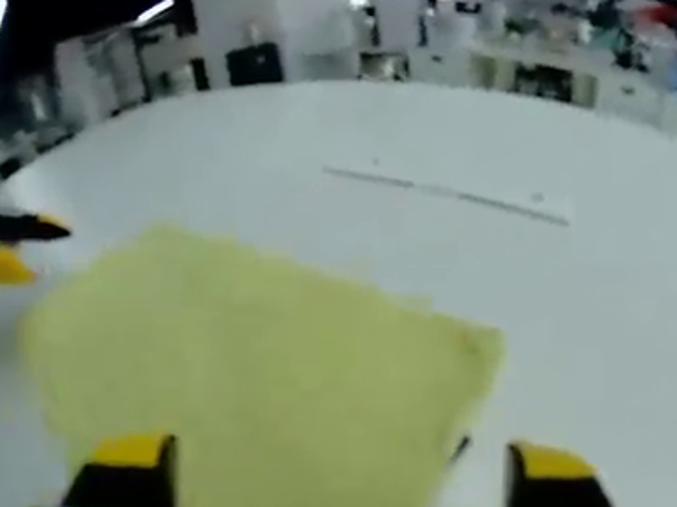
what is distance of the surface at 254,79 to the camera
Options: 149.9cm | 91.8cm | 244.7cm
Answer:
244.7cm
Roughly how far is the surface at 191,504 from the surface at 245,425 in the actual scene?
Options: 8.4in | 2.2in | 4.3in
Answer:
2.2in
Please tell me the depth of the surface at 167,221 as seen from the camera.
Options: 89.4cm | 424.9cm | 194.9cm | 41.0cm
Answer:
41.0cm
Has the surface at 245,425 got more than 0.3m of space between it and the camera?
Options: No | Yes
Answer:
No
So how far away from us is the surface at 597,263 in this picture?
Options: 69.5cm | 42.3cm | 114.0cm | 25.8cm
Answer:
25.8cm
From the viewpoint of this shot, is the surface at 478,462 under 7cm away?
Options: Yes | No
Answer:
No
